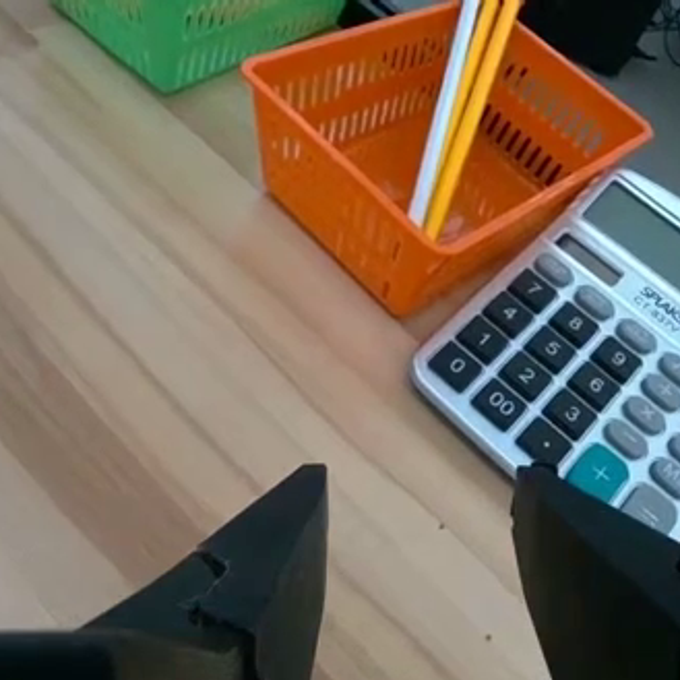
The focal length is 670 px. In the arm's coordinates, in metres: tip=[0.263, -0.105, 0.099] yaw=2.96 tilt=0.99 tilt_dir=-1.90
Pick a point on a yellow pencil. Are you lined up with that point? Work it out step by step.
Yellow pencil: at (478, 100)
Where the gripper would land if lowered vertically: (317, 650)
Offset right in the picture ≈ 0.055 m
Offset up in the picture ≈ 0.227 m
Picture right, in the arm's axes = (cos(yaw), sin(yaw)) = (cos(2.96), sin(2.96)) = (-0.984, 0.181)
Picture up, in the arm's axes = (-sin(yaw), cos(yaw)) = (-0.181, -0.984)
Move = offset right × picture right + offset up × picture up = 0.055 × (-0.984, 0.181) + 0.227 × (-0.181, -0.984) = (-0.095, -0.213) m
Target = tip + move = (0.263, -0.105) + (-0.095, -0.213) = (0.168, -0.318) m
Distance to move = √((-0.095)² + (-0.213)²) = 0.233 m
Lined up (within 0.02 m)? 0.233 ≥ 0.02, so no
